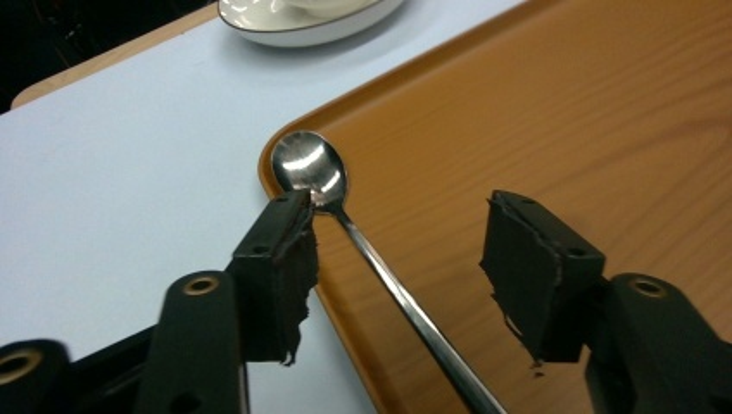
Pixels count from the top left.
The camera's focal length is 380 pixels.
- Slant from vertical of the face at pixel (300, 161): 74°
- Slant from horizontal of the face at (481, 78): 1°
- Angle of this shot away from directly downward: 38°
